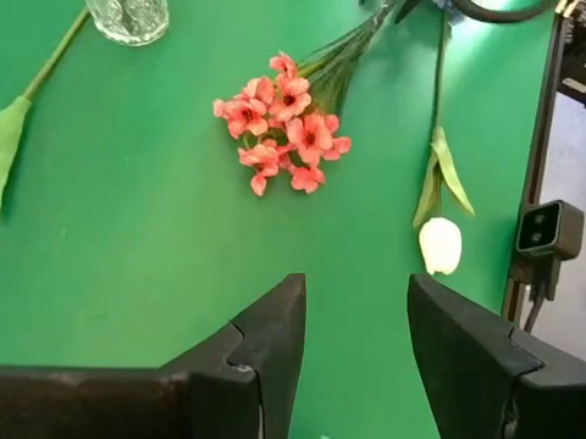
> For the log: distance between point (466, 150) and point (582, 49)? Measure in inches.
approximately 16.8 inches
> What's the camera's distance to point (582, 49)? Measure in inches.
approximately 24.3 inches
> the camera and point (541, 271) less than 8 inches apart? (Y/N)
N
> What's the camera depth reading for point (366, 281)? Measure in inches.
approximately 13.0 inches
> Given point (224, 22) and point (71, 293), return the one farther from the camera.
point (224, 22)
> Tell me how far into the scene point (86, 205) sits, measured from the camera. Measure in inches.
approximately 12.1 inches
